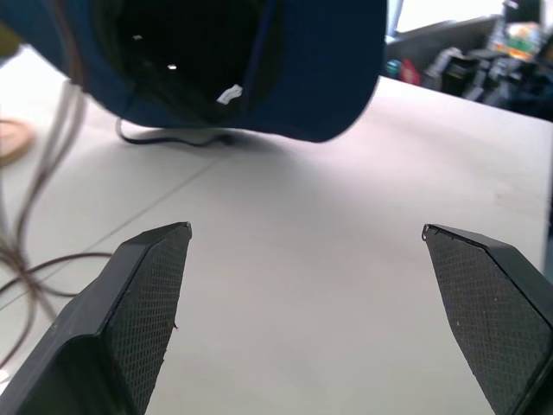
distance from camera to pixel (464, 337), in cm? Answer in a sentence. Relative to the camera, pixel (464, 337) sits at a depth of 8.2cm.
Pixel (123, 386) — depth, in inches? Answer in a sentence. Seen from the camera, pixel (123, 386) lies at a depth of 2.4in.
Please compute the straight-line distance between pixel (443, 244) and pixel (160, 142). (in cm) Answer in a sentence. A straight line from pixel (443, 244) to pixel (160, 142) would be 44.4cm long.
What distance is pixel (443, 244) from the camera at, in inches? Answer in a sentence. The distance from the camera to pixel (443, 244) is 3.6in.
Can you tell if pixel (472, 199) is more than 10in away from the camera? Yes.
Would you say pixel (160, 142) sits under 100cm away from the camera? Yes.
